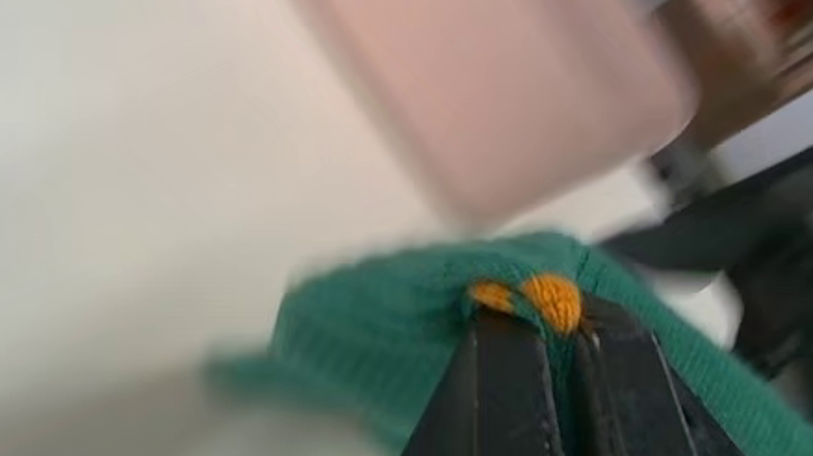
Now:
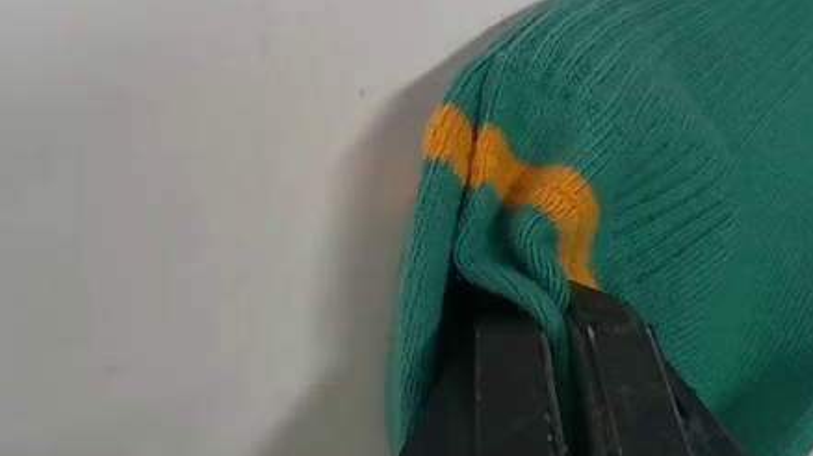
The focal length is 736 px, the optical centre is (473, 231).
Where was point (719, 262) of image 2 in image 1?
out of view
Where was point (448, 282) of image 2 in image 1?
moved
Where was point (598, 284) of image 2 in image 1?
moved
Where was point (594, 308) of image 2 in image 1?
on the gripper
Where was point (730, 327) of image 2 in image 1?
out of view
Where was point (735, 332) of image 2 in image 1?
out of view
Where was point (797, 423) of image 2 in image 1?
out of view
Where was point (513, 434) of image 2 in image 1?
on the gripper
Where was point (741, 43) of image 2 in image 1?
out of view
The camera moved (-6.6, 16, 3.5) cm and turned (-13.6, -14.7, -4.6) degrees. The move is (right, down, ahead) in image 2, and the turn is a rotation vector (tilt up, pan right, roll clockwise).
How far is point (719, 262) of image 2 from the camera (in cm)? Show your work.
Same point in image 1: out of view, so can't triangulate
Depth ≈ 12.3 cm
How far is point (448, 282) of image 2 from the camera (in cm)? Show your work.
Same point in image 1: it moved, so can't triangulate
Depth ≈ 9.1 cm
